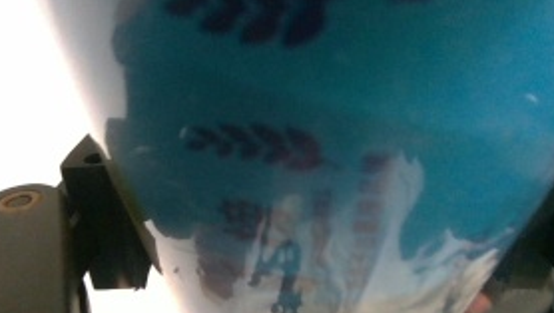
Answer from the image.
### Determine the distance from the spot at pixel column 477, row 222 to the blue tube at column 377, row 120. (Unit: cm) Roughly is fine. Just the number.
3

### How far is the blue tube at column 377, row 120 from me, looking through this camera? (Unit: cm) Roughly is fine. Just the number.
5

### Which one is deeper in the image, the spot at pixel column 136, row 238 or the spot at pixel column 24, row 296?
spot at pixel column 136, row 238

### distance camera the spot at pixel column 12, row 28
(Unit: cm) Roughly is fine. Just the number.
29

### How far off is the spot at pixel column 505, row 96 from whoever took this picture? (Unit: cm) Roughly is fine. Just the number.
4

